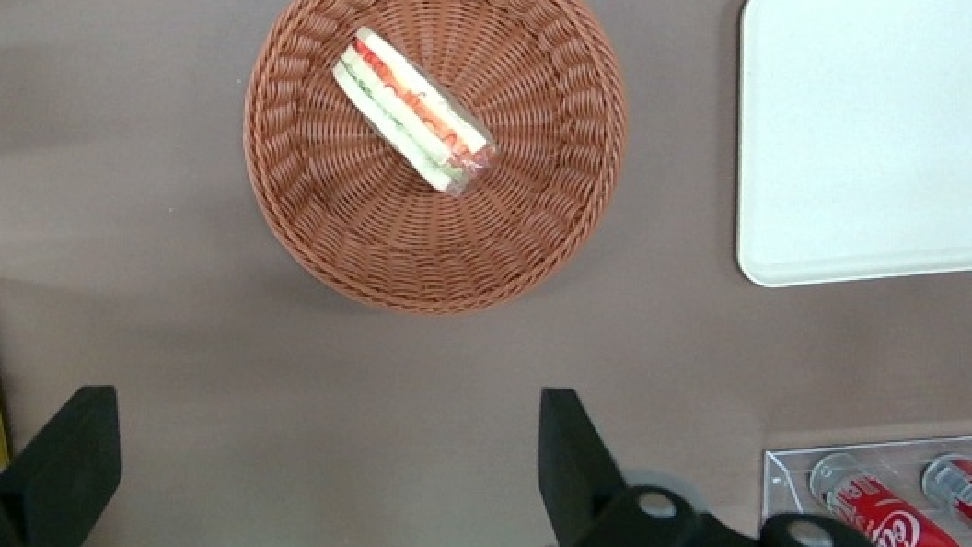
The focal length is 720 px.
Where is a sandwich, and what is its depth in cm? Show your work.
Position in the image: (409, 115)
Edge pixels: (383, 136), (434, 85)
Apparent size = sqrt((434 - 383)**2 + (136 - 85)**2) = 72 px
Actual size ~ 5.0 cm
Depth = focal length * actual size / apparent size = 720 * 5.0 / 72 = 50.0 cm
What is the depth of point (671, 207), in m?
0.619
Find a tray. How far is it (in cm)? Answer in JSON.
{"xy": [864, 122], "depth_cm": 60.7}
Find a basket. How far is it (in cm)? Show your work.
Position in the image: (312, 218)
Edge pixels: (243, 125), (626, 125)
Apparent size = 626 - 243 = 383 px
Actual size ~ 29.2 cm
Depth = focal length * actual size / apparent size = 720 * 29.2 / 383 = 54.9 cm
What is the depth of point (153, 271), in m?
0.619
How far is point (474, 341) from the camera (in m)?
0.639
